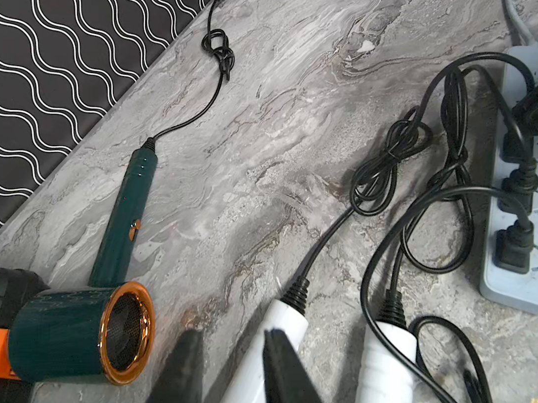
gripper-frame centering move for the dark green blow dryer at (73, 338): left 12.7 centimeters and down 15.1 centimeters
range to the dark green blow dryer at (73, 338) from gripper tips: 22.8 centimeters
